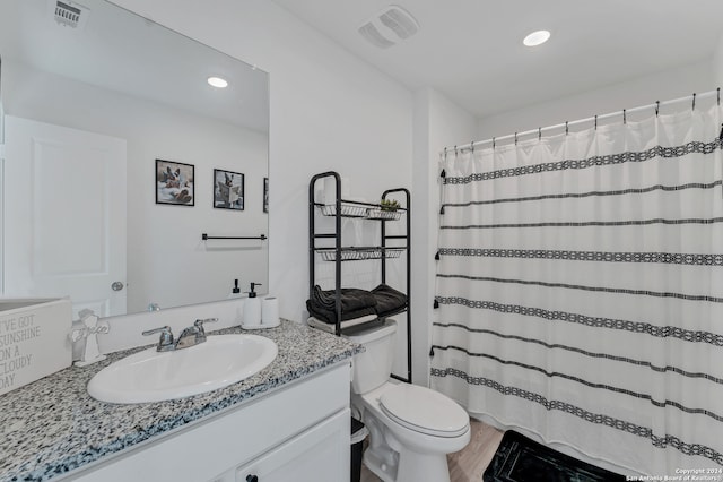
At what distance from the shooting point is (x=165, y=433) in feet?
2.28

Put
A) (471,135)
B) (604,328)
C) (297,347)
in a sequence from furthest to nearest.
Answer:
(471,135) → (604,328) → (297,347)

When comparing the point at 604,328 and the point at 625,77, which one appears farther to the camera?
the point at 625,77

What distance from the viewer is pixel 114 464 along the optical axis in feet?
2.07

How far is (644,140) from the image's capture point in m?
1.63

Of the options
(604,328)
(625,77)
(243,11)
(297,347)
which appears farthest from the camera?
(625,77)

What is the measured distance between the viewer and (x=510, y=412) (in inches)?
78.5

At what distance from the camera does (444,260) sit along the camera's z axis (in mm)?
2275

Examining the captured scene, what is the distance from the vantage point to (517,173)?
78.8 inches

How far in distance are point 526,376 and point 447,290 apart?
2.33 feet

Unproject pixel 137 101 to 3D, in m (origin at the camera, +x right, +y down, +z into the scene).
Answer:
(-0.84, -0.52, 1.16)

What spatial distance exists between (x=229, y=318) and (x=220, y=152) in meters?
0.74

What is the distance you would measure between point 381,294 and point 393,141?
1.06 metres

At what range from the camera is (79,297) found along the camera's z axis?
40.6 inches

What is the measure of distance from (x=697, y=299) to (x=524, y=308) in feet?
2.49

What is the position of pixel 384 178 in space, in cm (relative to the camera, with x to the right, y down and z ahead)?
(16, -42, 209)

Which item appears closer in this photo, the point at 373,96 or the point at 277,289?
the point at 277,289

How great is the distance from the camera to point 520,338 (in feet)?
6.49

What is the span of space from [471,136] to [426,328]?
5.71 feet

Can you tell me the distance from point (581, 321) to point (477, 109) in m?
1.85

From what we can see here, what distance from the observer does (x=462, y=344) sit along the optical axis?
7.28 ft

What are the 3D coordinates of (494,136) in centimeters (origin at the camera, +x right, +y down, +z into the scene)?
(121, -95, 281)

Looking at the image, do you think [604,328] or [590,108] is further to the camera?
[590,108]
